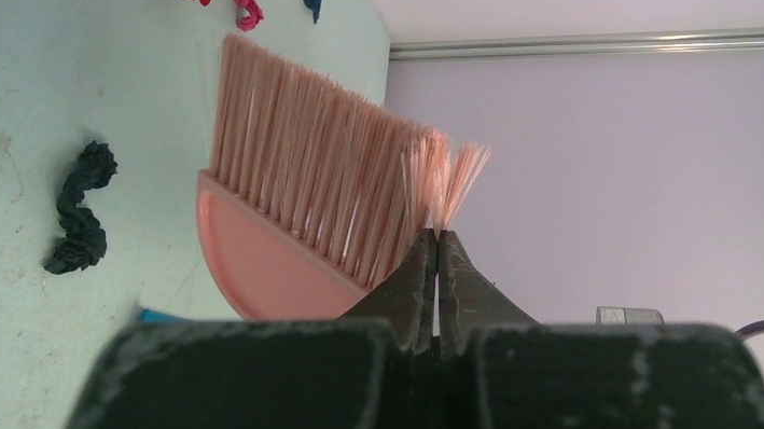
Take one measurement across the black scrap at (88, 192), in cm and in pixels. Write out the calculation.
Actual span ≈ 8.6 cm
Edges: (71, 271), (99, 143)
Span in pixels = sqrt((99 - 71)^2 + (271 - 143)^2) = 131 px
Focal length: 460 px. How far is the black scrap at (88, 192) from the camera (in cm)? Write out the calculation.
Distance = focal length * actual span / span in pixels = 460 * 8.6 / 131 = 30.2 cm
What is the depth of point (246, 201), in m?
0.207
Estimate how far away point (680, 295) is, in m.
0.776
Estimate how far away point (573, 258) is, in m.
0.819
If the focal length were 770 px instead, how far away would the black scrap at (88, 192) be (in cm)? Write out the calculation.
Distance = focal length * actual span / span in pixels = 770 * 8.6 / 131 = 50.5 cm
